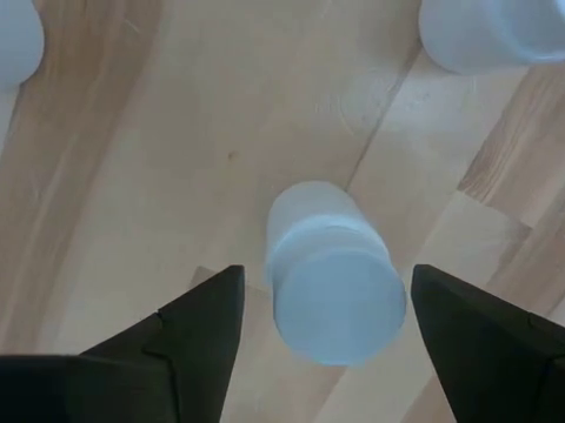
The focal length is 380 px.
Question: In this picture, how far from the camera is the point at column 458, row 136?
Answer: Roughly 158 millimeters.

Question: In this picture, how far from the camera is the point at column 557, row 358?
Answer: Roughly 56 millimeters.

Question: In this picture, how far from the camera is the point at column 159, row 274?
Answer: Roughly 174 millimeters.

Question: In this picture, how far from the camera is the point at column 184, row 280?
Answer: Roughly 175 millimeters.

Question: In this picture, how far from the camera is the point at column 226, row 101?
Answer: Roughly 152 millimeters.

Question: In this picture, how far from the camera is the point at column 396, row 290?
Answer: Roughly 98 millimeters.

